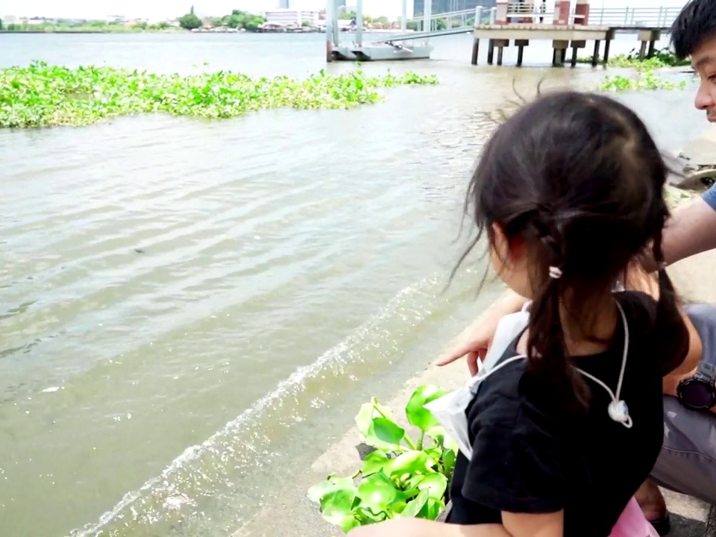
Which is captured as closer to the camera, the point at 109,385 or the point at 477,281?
the point at 109,385

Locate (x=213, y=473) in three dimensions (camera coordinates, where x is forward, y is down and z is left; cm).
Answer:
(261, 80, 57)

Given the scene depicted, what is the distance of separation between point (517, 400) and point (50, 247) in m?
4.61

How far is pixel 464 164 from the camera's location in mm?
7974

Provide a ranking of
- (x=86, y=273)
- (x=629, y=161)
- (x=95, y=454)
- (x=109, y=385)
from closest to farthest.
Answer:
(x=629, y=161)
(x=95, y=454)
(x=109, y=385)
(x=86, y=273)

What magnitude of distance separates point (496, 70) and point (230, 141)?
63.4 ft

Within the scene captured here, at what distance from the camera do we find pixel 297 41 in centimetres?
6946

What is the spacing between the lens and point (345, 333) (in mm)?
3787

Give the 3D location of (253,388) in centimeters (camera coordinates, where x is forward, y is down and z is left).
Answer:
(321, 58, 51)

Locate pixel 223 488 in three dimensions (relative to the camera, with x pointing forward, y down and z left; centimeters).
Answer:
(253, 83, 51)

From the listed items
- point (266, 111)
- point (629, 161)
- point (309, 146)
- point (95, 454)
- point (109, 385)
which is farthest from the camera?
point (266, 111)

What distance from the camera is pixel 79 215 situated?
5.59 meters

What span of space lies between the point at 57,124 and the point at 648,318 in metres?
10.00

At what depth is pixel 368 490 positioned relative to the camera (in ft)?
5.99

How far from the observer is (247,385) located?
3237mm

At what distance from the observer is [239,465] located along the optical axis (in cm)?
266

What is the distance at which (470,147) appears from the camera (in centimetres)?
904

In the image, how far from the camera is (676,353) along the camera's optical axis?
1.15 metres

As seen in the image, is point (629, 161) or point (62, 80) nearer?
point (629, 161)

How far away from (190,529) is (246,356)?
1.26 meters

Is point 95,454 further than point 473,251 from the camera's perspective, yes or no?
No

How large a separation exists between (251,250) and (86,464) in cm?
248

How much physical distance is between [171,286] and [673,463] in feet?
11.2
